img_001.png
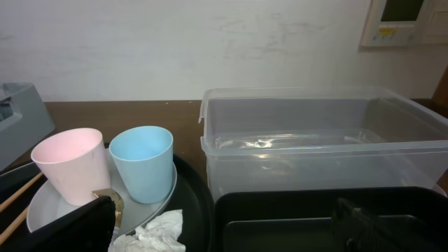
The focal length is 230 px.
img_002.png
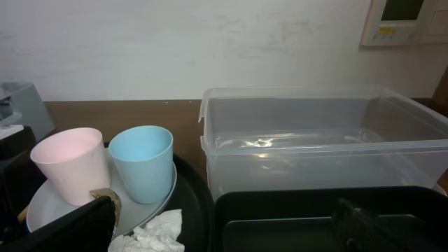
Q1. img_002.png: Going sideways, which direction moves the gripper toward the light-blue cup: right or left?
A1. left

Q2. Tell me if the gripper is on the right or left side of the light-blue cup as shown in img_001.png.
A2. right

